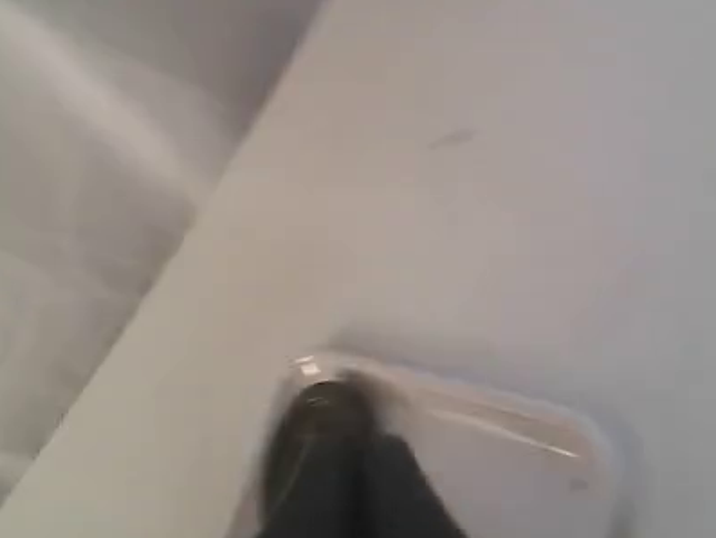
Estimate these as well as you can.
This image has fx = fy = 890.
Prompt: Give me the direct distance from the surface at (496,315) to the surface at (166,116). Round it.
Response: Approximately 19 inches.

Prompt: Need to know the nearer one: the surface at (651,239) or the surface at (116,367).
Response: The surface at (651,239), it seems.

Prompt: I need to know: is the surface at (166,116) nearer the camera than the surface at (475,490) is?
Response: no

